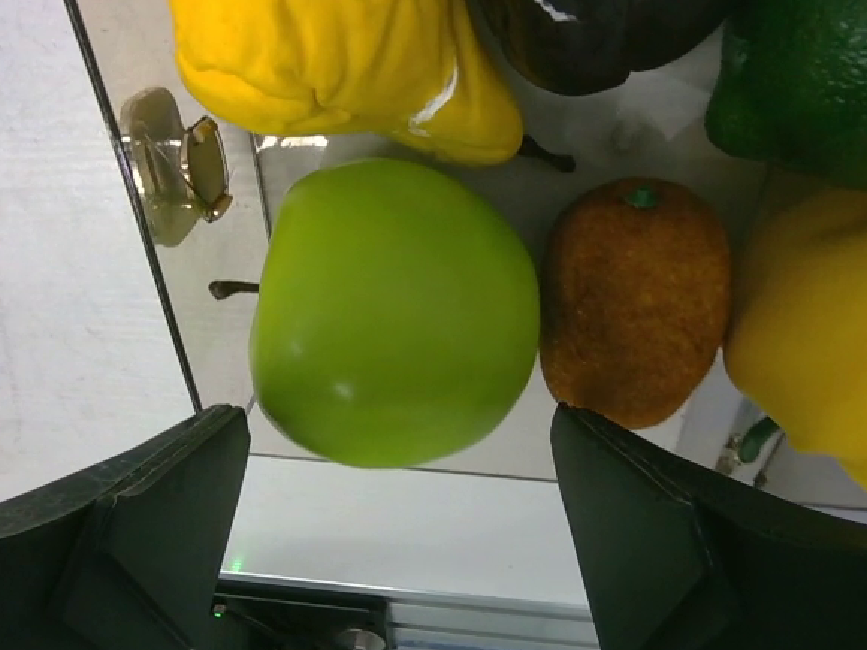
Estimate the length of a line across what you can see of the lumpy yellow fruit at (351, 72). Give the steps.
True span ~ 6.9 cm
Edge pixels: (180, 72), (497, 72)
Apparent span = 497 - 180 = 317 px
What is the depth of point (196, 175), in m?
0.146
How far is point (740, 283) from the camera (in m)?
0.147
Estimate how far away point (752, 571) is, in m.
0.066
